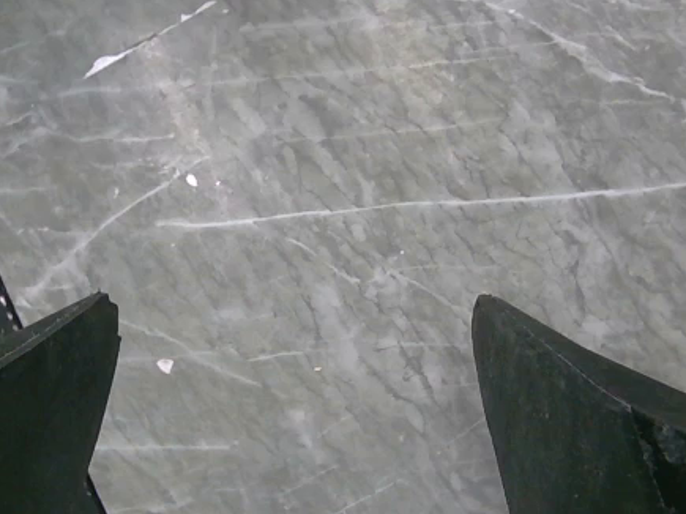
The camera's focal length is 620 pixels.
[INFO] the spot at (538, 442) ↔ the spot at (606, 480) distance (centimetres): 2.4
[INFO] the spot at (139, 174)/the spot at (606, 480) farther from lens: spot at (139, 174)
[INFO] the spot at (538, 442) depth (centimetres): 10.5
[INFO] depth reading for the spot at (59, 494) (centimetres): 11.6
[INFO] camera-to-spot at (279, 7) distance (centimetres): 33.5
